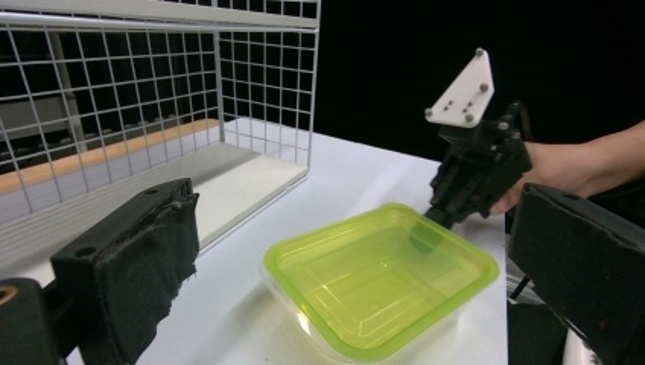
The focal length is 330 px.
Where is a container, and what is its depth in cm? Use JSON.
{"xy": [373, 274], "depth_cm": 28.2}
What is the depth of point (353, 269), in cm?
28.1
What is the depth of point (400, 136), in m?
0.80
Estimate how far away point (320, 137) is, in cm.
61.9
